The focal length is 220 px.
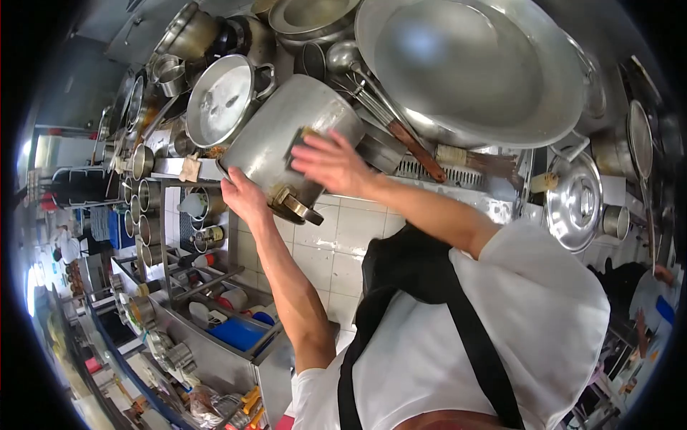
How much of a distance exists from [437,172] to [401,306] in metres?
0.39

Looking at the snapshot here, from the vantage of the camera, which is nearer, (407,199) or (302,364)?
(302,364)

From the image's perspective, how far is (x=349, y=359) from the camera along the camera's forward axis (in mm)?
266

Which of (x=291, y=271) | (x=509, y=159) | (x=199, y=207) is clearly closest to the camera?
(x=291, y=271)

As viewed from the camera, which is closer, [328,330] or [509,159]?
[328,330]

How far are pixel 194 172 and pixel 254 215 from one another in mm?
623

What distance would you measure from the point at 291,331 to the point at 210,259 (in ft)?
4.68

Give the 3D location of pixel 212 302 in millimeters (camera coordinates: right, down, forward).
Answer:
(-929, 596, 1159)

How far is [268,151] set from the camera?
0.38m

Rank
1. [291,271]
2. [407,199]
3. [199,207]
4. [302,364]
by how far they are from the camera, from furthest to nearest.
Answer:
1. [199,207]
2. [407,199]
3. [291,271]
4. [302,364]

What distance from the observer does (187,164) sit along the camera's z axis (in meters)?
0.72

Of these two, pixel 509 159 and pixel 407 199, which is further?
pixel 509 159

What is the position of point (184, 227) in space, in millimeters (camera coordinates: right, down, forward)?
(-1765, 155, 1822)

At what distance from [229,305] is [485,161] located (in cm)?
162.3

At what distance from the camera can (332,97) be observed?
1.272ft

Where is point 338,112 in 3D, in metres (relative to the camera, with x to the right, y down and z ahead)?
(-0.029, -0.194, 0.399)

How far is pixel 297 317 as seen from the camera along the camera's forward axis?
0.34 meters

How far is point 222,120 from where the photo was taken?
49.4cm

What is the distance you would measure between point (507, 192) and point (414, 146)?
0.30 m

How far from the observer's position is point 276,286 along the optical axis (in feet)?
1.13

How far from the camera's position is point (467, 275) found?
0.742 feet

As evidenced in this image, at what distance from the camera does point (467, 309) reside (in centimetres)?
18.2

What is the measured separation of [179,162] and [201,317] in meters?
0.93
